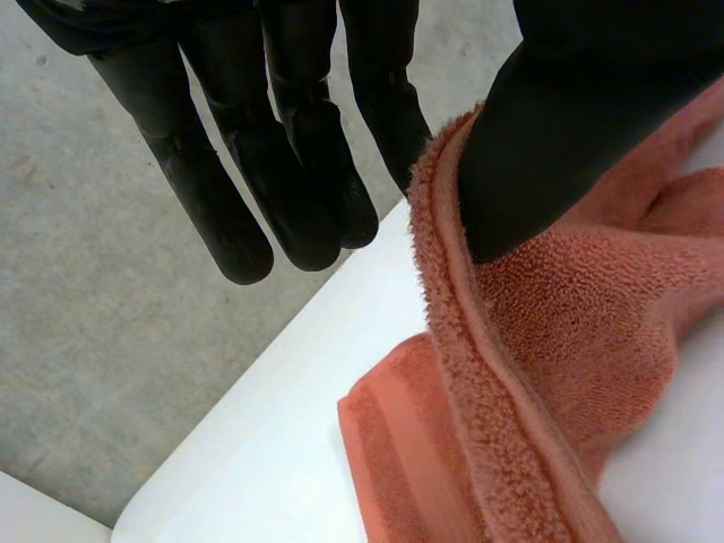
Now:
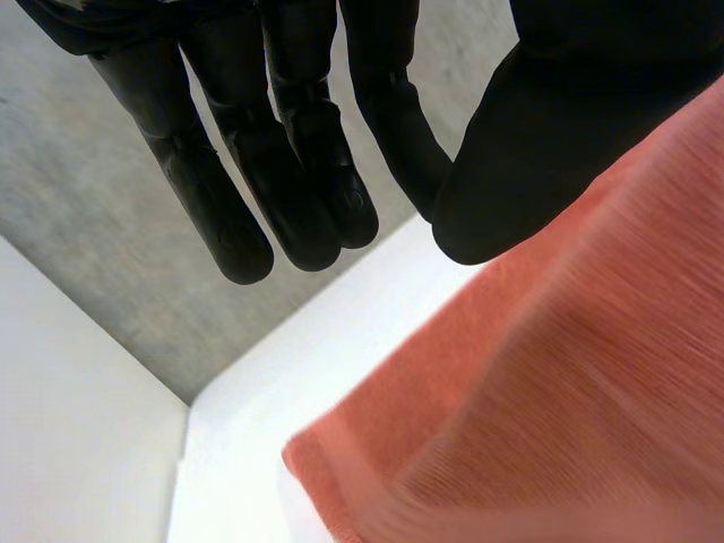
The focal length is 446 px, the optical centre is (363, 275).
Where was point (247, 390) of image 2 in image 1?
[167, 507]
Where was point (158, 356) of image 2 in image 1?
[69, 482]
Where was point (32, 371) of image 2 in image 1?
out of view
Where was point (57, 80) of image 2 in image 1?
out of view
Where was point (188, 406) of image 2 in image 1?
[110, 529]
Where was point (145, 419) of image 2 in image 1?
out of view
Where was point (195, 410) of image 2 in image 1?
[116, 534]
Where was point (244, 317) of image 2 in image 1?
[162, 419]
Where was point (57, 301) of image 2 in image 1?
out of view
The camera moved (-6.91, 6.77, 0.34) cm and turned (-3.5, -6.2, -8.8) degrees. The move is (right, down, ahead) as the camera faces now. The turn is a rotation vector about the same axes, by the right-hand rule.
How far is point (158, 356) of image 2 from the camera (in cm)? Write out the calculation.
Same point in image 1: (69, 482)
Lens distortion: small
With the camera's turn undone = (69, 482) rotated by (3.5, 6.2, 8.8) degrees = (116, 399)
Parallax in y = 399 - 356 = 43 px
Pixels from centre = 399 - 275 = 124 px
Depth = (focal length * move down - pixels from centre * move ahead) / parallax = (446 * 6.77 - 124 * 0.34) / 43 = (3019.42 - 42.16) / 43 = 2977.26 / 43 = 69.2 cm
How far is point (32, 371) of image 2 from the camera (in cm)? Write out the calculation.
Same point in image 1: out of view, so can't triangulate
Estimated depth ~ 46.4 cm
